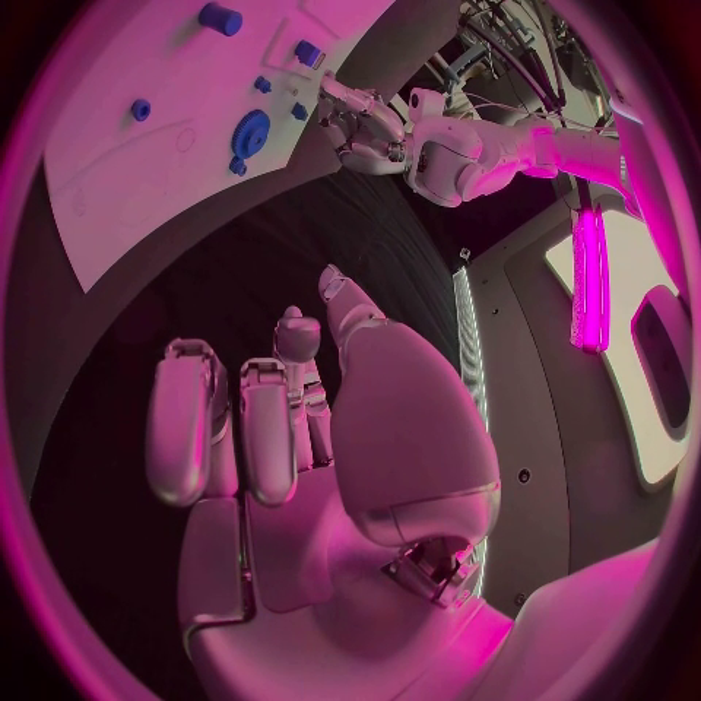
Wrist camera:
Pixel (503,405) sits 132 cm from the camera.
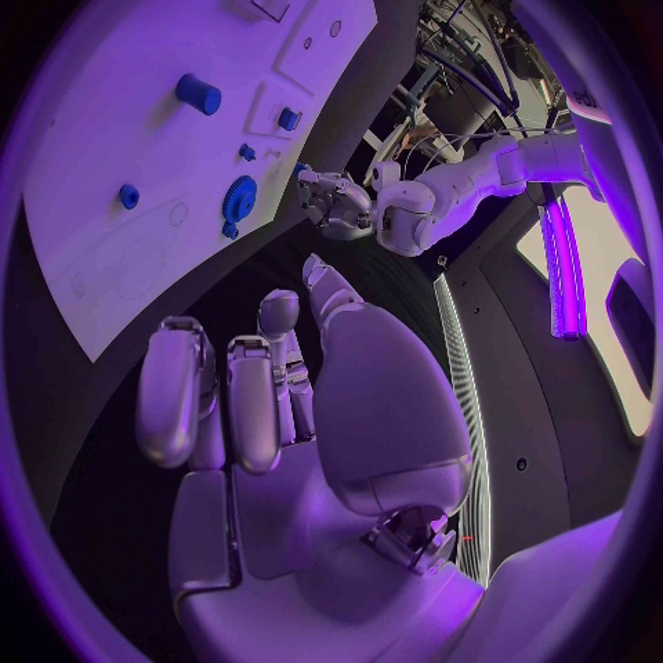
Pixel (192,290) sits 27 cm from the camera.
